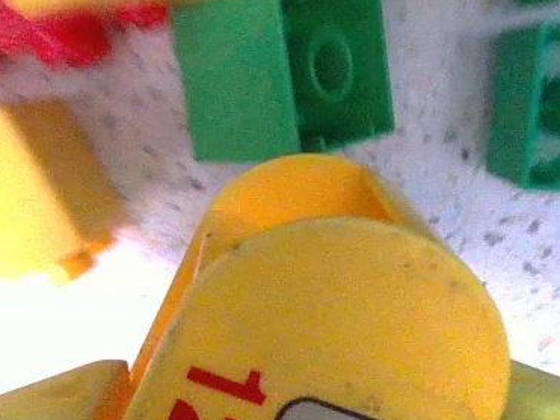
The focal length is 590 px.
The distance between the lens and point (319, 301) is 6.2 cm.
Relative to the camera, point (426, 390) sits at a depth of 6.5 cm.
Out of point (100, 85) and point (56, 169), closest to the camera is point (56, 169).
The camera is separated from point (301, 12) by 10.3 cm.
